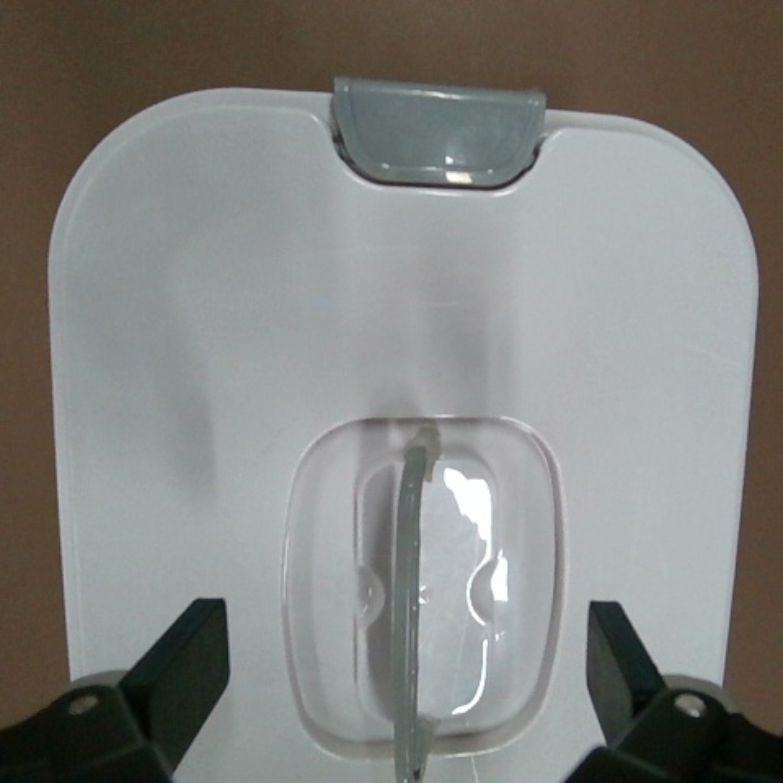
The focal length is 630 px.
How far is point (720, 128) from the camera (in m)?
0.366
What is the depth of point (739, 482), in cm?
23.3
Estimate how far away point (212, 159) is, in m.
0.186
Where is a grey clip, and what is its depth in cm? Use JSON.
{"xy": [406, 134], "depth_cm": 18.9}
